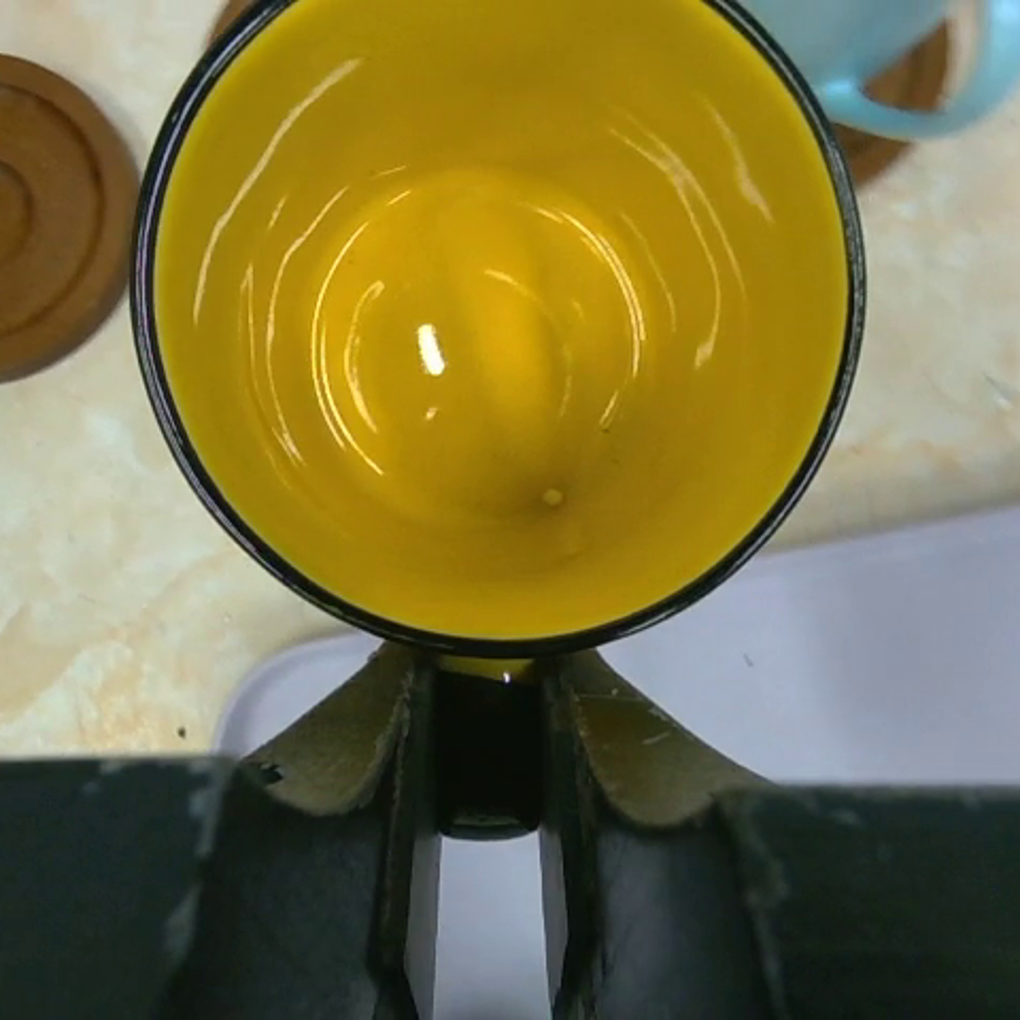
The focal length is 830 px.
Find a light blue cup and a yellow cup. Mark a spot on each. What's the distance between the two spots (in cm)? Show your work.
Light blue cup: at (840, 41), depth ≈ 21.6 cm
Yellow cup: at (500, 277), depth ≈ 13.4 cm
Offset across the image ≈ 12.5 cm
Depth offset = 21.6 − 13.4 = 8.2 cm
Total distance = √(offset across the image² + depth offset²) = √(12.5² + 8.2²) = 14.9 cm
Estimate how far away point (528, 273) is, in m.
0.134
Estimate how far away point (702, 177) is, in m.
0.116
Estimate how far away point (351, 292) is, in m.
0.131
